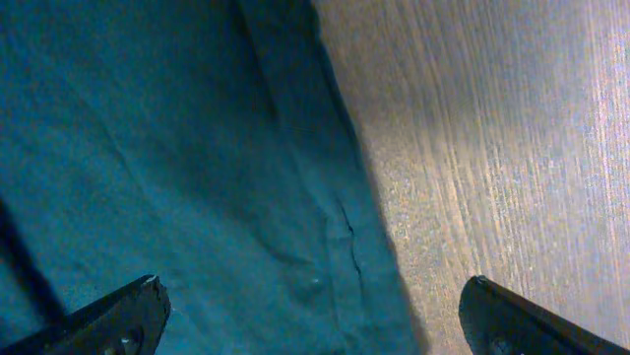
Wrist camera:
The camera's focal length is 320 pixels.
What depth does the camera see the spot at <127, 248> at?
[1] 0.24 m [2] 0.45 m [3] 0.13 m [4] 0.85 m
3
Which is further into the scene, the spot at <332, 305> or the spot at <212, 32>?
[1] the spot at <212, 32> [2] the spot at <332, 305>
2
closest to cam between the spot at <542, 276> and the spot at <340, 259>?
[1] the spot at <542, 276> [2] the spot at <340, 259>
2
